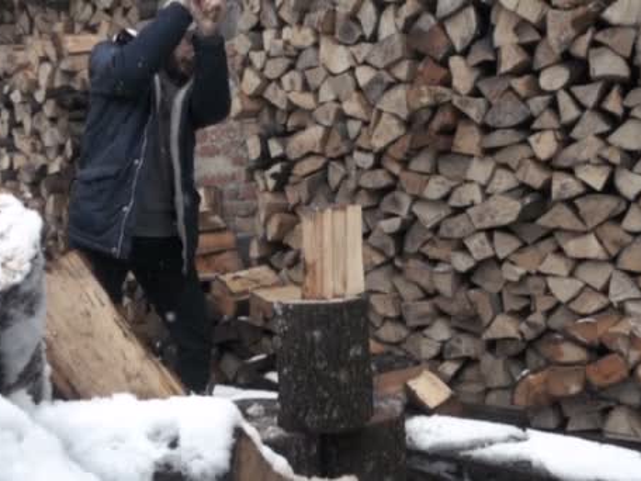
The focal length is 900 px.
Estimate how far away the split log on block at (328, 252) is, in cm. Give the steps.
Edges: (332, 206), (332, 299)
Real span ~ 24.7 cm
Apparent span = 299 - 206 = 93 px
Distance from the camera = focal length * real span / apparent span = 900 * 24.7 / 93 = 239.0 cm
